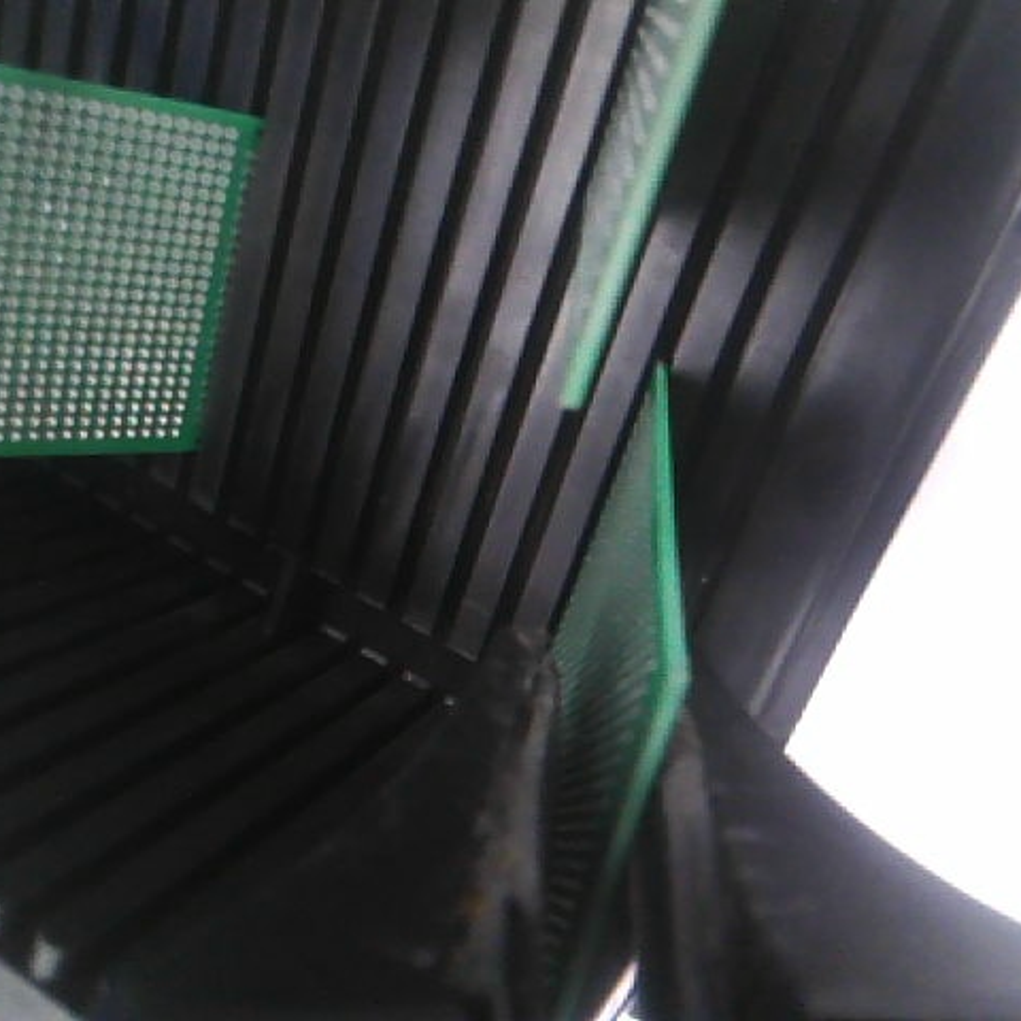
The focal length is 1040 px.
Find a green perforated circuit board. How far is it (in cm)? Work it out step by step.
Position in the image: (69, 207)
Edge pixels: (80, 84), (80, 452)
Span in the image = 452 - 84 = 368 px
True span ≈ 5.6 cm
Distance = focal length * true span / span in the image = 1040 * 5.6 / 368 = 15.8 cm
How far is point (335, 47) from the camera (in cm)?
15.5
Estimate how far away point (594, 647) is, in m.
0.127
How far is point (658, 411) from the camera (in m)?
0.142
